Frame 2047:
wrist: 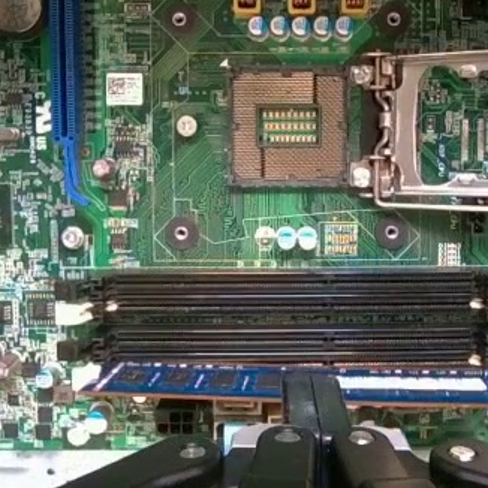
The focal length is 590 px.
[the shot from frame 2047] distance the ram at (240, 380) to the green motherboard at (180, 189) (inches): 3
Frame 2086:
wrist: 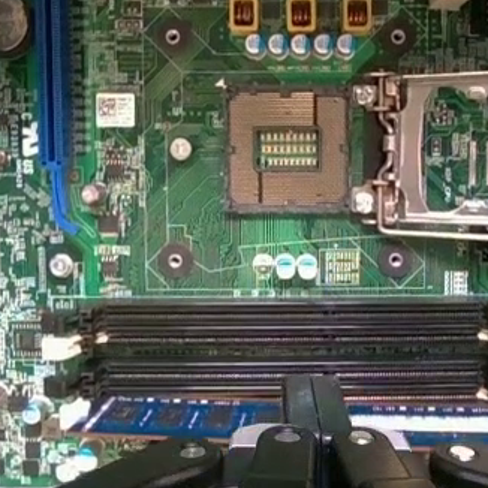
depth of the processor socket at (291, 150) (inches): 8
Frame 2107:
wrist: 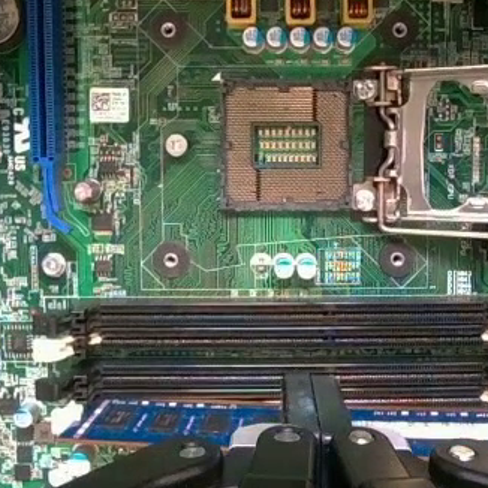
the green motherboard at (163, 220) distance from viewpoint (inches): 8
